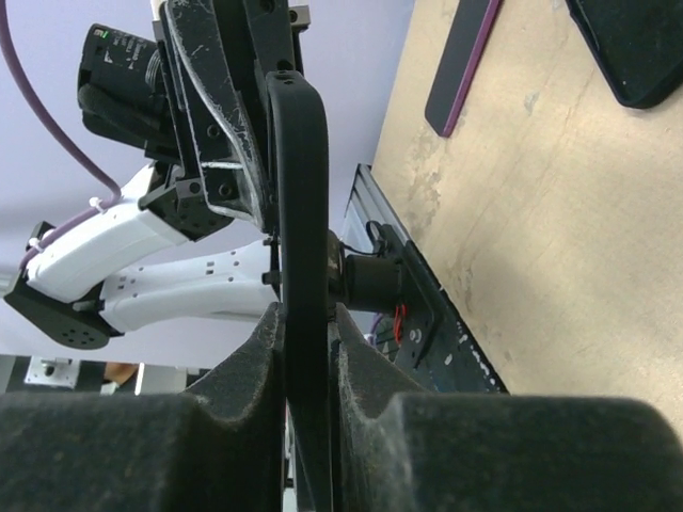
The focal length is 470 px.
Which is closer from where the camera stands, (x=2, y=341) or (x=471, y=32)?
(x=471, y=32)

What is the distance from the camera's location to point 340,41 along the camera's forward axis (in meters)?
0.651

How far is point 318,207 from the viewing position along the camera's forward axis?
10.6 centimetres

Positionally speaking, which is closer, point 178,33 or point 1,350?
point 178,33

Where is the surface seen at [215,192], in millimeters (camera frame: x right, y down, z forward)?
(-66, -33, 238)

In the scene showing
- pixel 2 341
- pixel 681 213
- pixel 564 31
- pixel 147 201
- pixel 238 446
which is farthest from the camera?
pixel 2 341

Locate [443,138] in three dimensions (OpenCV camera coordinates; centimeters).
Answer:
(10.4, -12.1, 48.5)

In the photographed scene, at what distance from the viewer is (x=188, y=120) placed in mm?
242

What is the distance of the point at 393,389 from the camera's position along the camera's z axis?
0.081 meters

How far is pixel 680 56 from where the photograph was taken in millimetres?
229

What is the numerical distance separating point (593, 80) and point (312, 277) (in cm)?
26.7

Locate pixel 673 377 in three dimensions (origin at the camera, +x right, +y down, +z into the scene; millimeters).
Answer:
(154, 56, 221)

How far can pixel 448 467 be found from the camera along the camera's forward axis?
3.4cm

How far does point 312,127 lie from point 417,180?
44.7 centimetres

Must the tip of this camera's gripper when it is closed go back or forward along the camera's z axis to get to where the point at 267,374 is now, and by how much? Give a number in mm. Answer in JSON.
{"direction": "back", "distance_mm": 60}

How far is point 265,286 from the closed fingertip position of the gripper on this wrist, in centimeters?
31.9

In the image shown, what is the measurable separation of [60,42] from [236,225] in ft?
1.166

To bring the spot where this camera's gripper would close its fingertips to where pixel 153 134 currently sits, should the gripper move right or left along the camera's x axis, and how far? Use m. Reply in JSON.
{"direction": "left", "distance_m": 0.118}

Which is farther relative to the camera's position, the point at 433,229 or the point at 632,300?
the point at 433,229

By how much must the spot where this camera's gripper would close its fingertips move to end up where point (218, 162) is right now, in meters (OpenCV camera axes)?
(-0.050, -0.064, 0.076)

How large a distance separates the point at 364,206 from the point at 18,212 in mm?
551

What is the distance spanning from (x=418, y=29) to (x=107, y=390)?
1168 mm

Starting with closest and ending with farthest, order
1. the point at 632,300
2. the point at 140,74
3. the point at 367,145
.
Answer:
the point at 632,300 < the point at 140,74 < the point at 367,145

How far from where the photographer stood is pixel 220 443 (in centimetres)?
4.7

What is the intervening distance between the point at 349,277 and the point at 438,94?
212 mm

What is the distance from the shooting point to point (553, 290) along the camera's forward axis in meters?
0.304

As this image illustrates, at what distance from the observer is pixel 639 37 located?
0.258 m
